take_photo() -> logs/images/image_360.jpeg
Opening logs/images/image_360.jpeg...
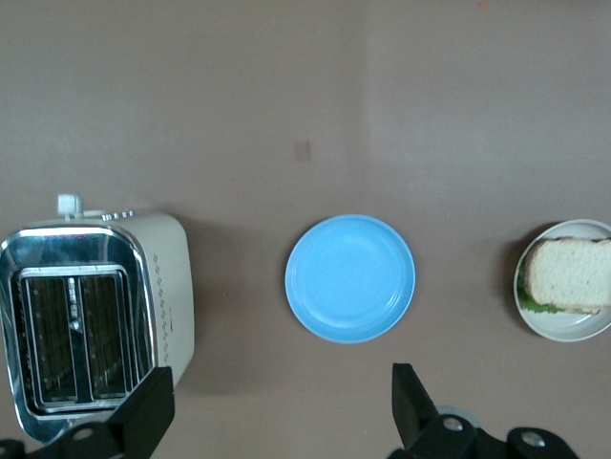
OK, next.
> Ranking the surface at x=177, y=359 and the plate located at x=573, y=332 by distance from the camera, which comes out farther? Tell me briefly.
The plate located at x=573, y=332 lies farther out.
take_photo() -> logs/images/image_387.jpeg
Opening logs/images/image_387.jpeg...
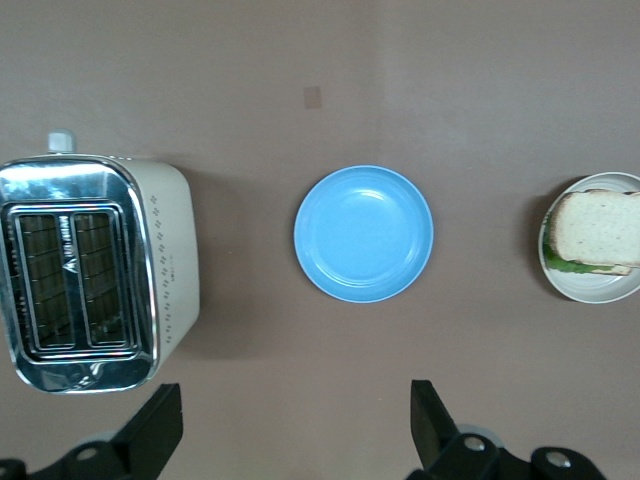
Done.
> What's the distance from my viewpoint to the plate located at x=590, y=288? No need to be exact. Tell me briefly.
The camera is 59 centimetres from the plate located at x=590, y=288.
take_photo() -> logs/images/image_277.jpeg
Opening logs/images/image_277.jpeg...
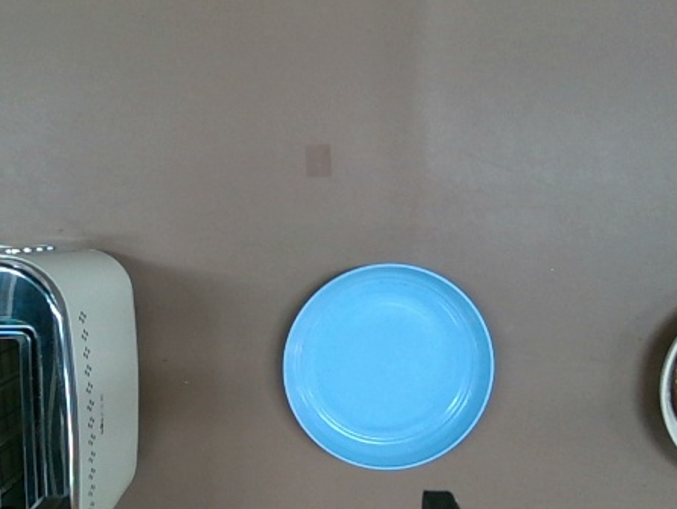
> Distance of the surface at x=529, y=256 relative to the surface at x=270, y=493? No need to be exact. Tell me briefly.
34 centimetres or so.
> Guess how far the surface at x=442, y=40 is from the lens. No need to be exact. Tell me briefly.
Close to 57 centimetres.
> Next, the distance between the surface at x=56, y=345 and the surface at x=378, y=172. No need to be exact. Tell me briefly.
approx 33 centimetres
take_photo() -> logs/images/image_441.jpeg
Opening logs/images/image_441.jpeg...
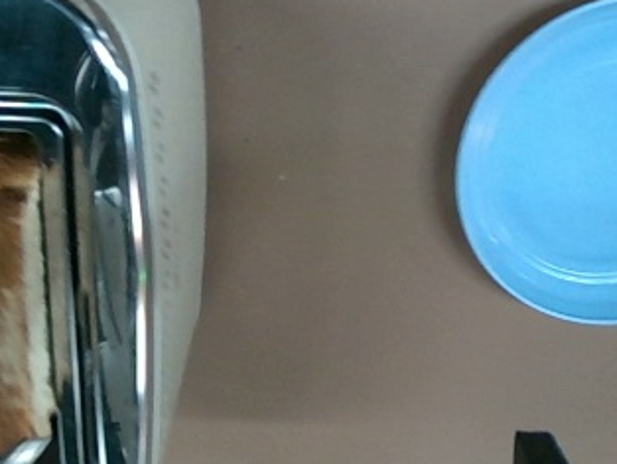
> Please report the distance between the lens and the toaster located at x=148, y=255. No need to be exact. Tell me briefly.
I'd say 27 centimetres.
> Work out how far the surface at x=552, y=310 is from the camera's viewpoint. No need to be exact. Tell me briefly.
Around 46 centimetres.
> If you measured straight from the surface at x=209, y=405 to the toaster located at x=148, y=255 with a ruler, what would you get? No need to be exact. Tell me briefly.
Roughly 26 centimetres in a straight line.
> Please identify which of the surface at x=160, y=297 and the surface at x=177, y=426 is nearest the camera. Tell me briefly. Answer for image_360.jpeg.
The surface at x=160, y=297.
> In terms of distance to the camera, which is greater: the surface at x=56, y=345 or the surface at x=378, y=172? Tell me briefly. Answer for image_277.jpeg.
I think the surface at x=378, y=172.
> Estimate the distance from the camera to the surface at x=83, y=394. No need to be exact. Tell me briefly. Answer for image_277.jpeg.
Its depth is about 40 centimetres.
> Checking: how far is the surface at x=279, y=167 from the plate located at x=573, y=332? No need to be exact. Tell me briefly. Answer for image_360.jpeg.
Approximately 55 centimetres.
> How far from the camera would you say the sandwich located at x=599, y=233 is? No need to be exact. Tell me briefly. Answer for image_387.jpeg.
53 centimetres.
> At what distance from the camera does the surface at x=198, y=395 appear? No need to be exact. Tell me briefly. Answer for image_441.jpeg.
It's 50 centimetres away.
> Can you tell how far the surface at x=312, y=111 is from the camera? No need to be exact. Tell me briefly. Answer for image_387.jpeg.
54 centimetres or so.
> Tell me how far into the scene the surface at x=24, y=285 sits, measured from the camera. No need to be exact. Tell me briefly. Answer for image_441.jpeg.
25 centimetres, roughly.
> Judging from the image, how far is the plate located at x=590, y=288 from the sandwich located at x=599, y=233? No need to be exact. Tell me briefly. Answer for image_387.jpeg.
Around 11 centimetres.
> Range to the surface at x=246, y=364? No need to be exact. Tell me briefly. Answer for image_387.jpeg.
60 centimetres, roughly.
